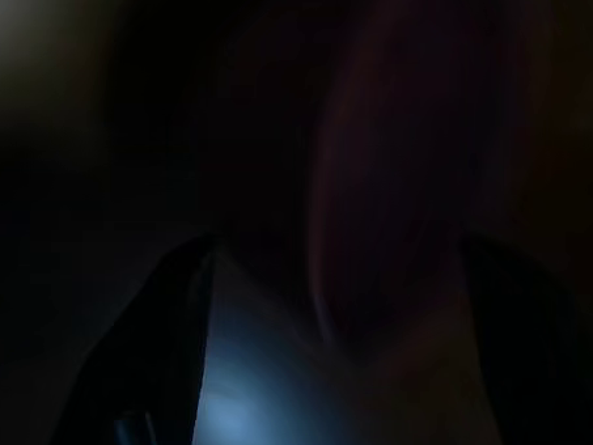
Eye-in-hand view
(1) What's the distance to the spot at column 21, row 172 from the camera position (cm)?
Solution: 10.7
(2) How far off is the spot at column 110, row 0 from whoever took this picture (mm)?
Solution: 108
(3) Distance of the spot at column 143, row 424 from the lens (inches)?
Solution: 2.7
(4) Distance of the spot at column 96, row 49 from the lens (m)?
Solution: 0.109
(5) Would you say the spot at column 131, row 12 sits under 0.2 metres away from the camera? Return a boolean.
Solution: true
